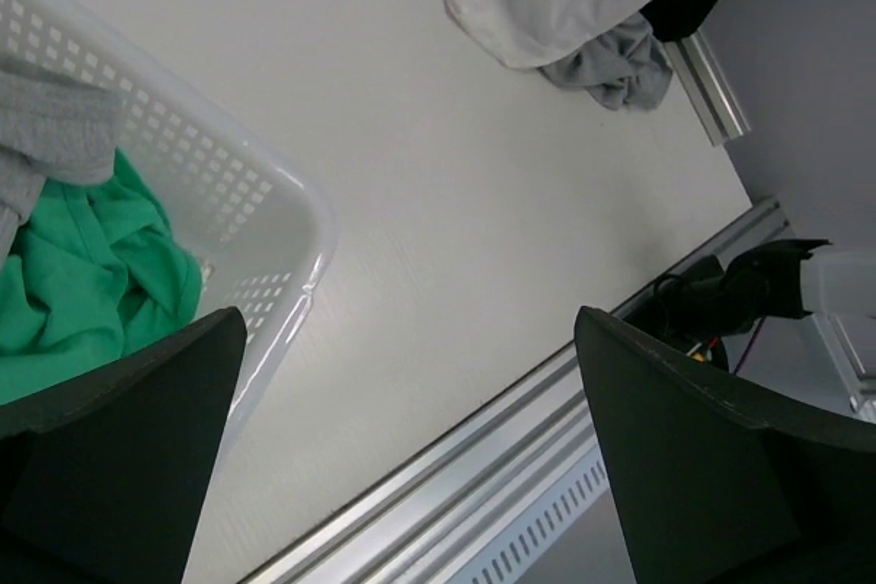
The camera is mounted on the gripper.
<question>How far ahead along the tool axis is the white basket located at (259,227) from the TCP?
a: 16 cm b: 7 cm c: 2 cm d: 3 cm</question>
<answer>a</answer>
<question>In which direction and by how much should the end effector translate sideways to align with the white basket?
a: right: 10 cm b: left: 10 cm</question>
<answer>b</answer>
